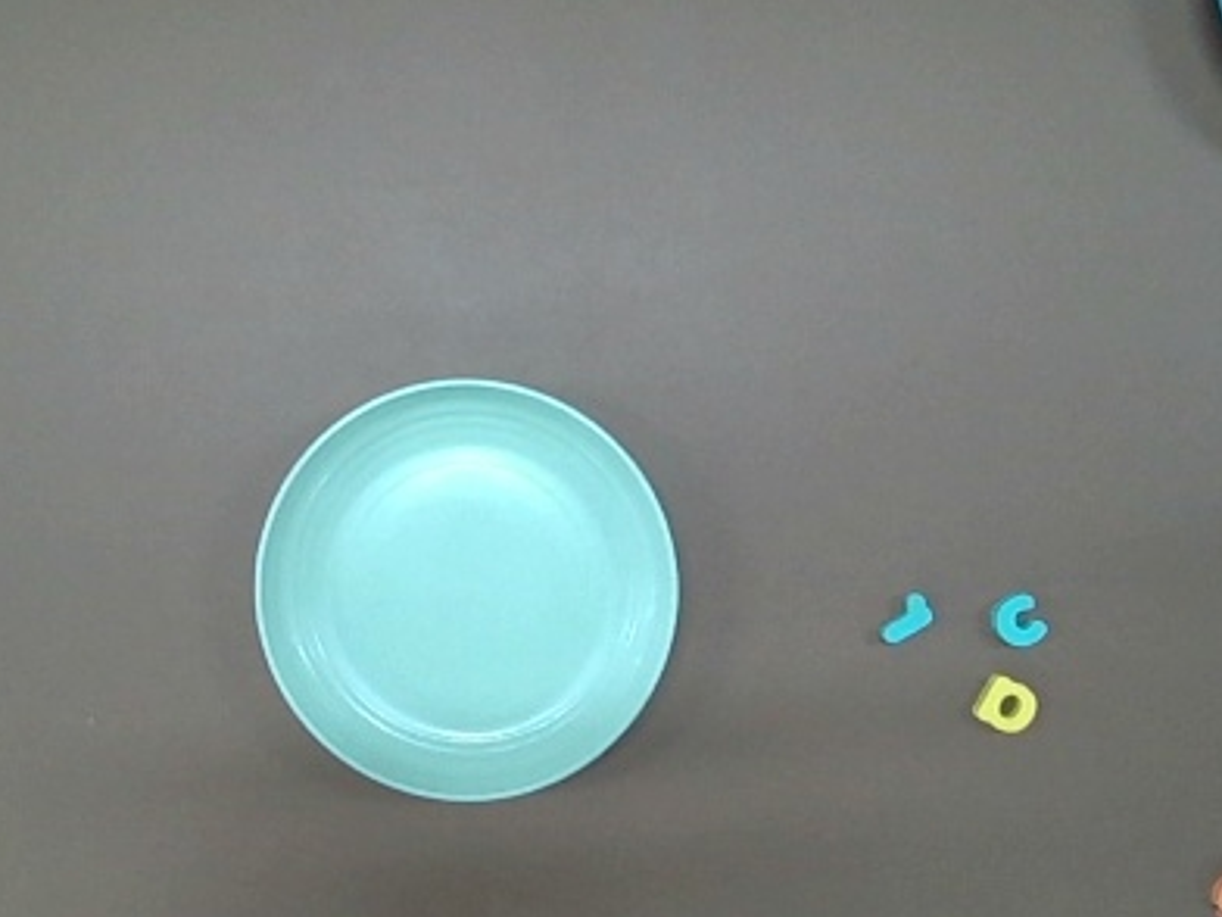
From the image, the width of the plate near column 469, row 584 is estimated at 19.6 centimeters.
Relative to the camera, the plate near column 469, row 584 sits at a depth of 58.2 centimeters.
